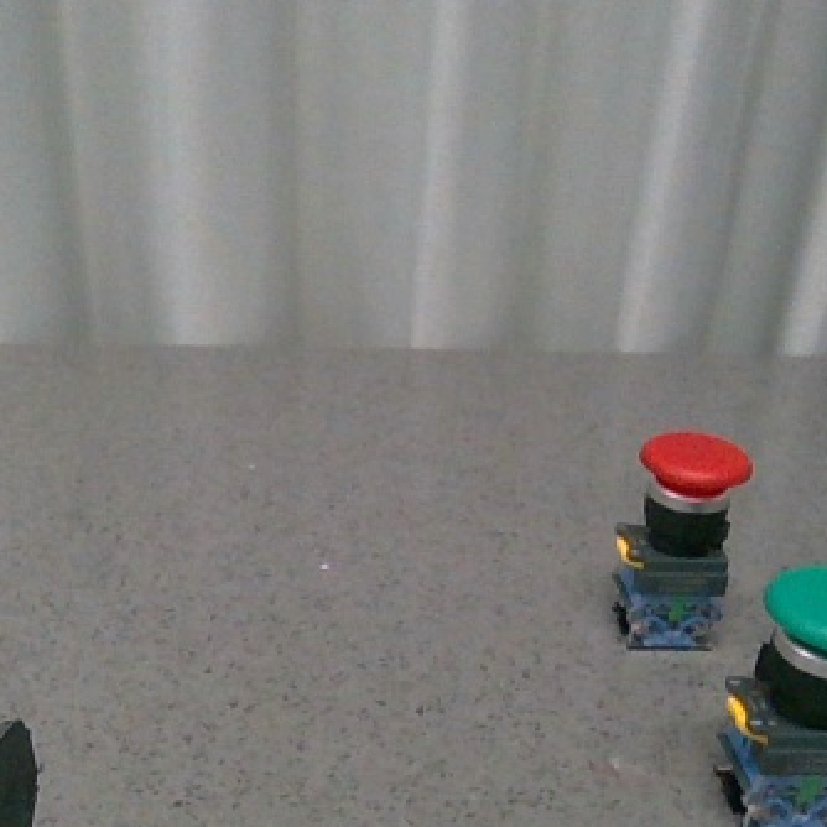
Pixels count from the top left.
[INFO] the red-capped button sideways correction: right 115mm
[INFO] the red-capped button approach depth from the fingertips: 232mm
